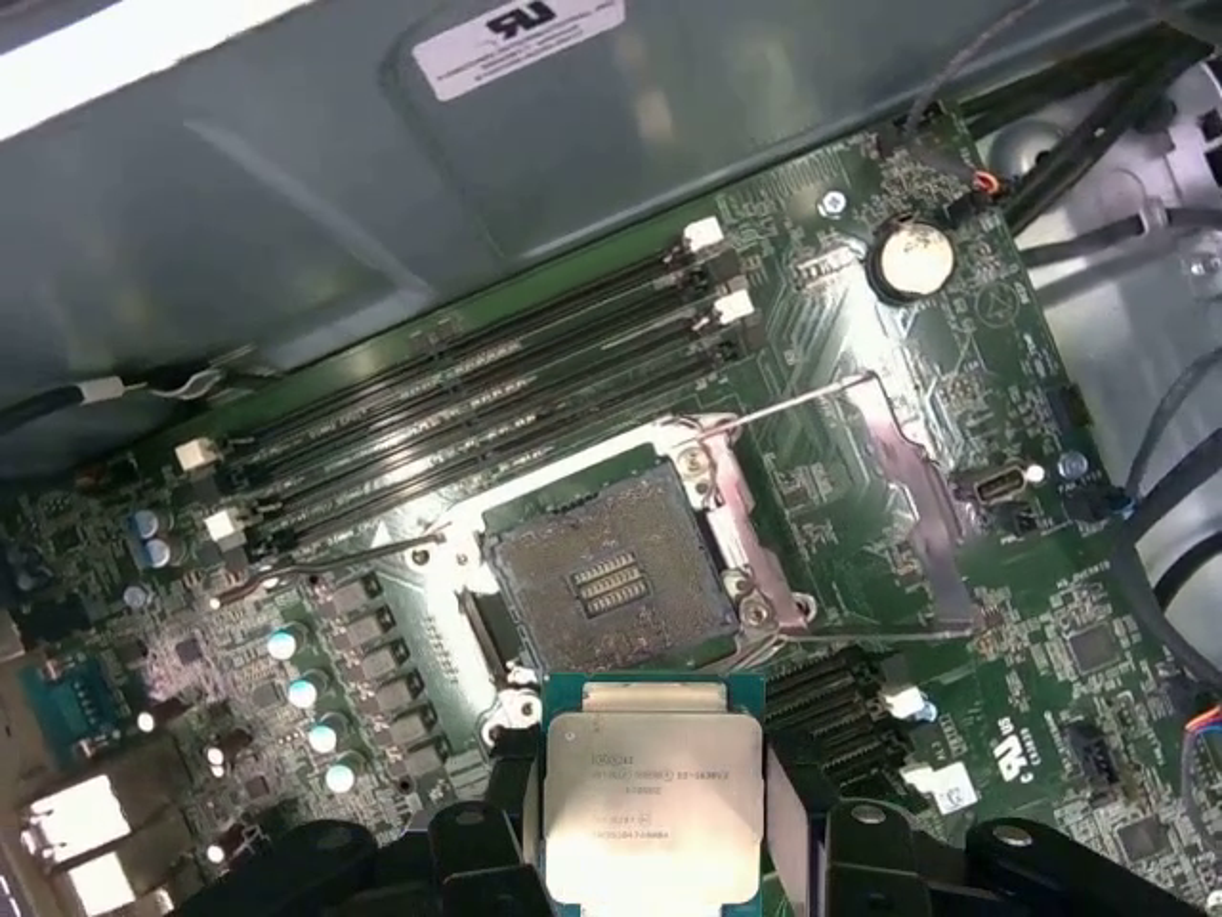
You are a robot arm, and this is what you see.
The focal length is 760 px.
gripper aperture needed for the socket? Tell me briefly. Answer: Around 5.7 cm across.
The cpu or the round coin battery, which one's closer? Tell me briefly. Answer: The cpu.
